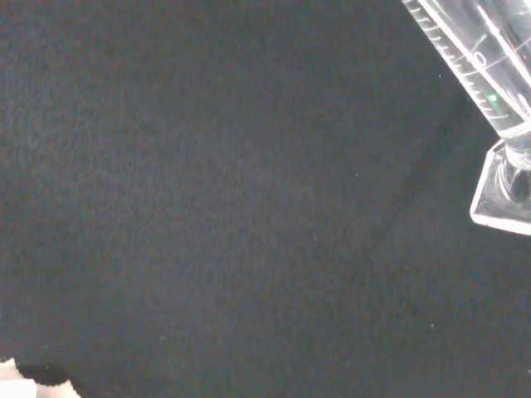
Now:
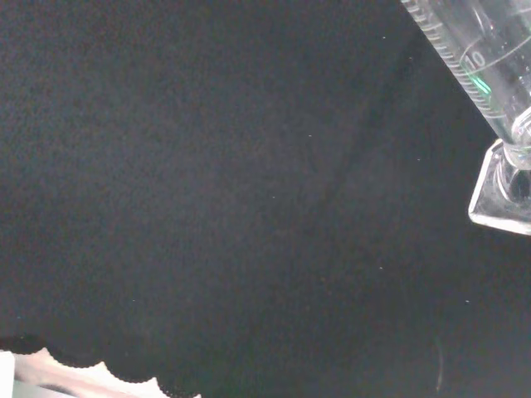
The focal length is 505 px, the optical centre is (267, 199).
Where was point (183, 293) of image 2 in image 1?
[215, 335]
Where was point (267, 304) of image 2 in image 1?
[303, 354]
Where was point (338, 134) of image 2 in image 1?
[387, 174]
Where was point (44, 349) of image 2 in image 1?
[68, 382]
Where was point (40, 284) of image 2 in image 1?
[70, 313]
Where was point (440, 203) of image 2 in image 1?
[498, 256]
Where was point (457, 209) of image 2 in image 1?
[518, 264]
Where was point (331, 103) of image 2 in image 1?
[381, 141]
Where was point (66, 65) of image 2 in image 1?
[117, 92]
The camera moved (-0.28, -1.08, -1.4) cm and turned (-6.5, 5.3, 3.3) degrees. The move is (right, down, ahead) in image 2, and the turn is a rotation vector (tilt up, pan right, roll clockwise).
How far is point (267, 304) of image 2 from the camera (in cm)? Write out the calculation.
Match in image 1: (303, 354)
Lens distortion: small
Without the rotation = (303, 354) rotated by (6.5, -5.3, -3.3) degrees = (263, 292)
Parallax in y = 292 - 304 = -12 px
Pixels from centre = 292 - 199 = 93 px
Depth = (focal length * move down - pixels from centre * move ahead) / parallax = (505 * (-1.08) - 93 * (-1.4)) / (-12) = (-545.4 - (-130.2)) / (-12) = -415.2 / (-12) = 34.6 cm
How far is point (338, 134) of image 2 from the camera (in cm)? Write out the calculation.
Match in image 1: (387, 174)
Lens distortion: small
Without the rotation = (387, 174) rotated by (6.5, -5.3, -3.3) degrees = (336, 111)
Parallax in y = 111 - 134 = -23 px
Pixels from centre = 111 - 199 = -88 px
Depth = (focal length * move down - pixels from centre * move ahead) / parallax = (505 * (-1.08) - (-88) * (-1.4)) / (-23) = (-545.4 - 123.2) / (-23) = -668.6 / (-23) = 29.1 cm
